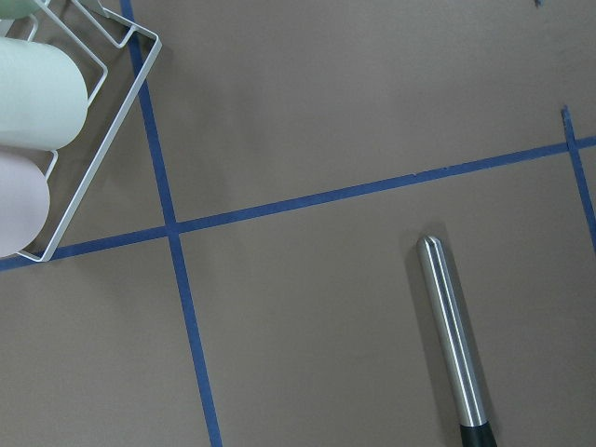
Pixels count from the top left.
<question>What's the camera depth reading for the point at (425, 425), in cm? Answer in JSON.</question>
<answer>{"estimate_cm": 40.1}</answer>
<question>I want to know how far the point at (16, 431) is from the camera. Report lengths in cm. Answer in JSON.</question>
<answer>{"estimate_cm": 36.9}</answer>
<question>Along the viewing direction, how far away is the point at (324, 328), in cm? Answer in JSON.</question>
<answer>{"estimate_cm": 39.7}</answer>
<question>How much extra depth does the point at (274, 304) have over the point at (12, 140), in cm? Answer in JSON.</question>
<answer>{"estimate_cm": 12.6}</answer>
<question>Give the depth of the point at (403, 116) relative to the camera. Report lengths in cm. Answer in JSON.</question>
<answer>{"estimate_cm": 41.6}</answer>
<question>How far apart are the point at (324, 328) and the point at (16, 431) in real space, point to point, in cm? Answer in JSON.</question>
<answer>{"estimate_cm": 28.0}</answer>
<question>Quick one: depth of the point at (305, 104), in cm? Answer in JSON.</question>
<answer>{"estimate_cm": 40.8}</answer>
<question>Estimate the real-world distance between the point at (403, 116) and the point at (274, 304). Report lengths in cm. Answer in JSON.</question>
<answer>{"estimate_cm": 21.6}</answer>
